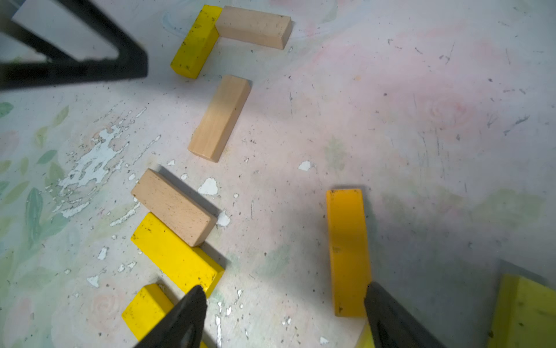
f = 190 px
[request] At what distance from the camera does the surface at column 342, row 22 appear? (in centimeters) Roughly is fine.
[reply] 23 centimeters.
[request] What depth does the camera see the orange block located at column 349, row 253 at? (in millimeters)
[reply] 154 millimeters.
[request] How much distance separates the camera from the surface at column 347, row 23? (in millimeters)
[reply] 229 millimeters.
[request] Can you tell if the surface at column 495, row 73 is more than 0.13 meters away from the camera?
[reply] Yes.
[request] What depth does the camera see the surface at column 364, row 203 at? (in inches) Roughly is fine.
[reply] 7 inches.
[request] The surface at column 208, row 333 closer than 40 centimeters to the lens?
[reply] Yes.
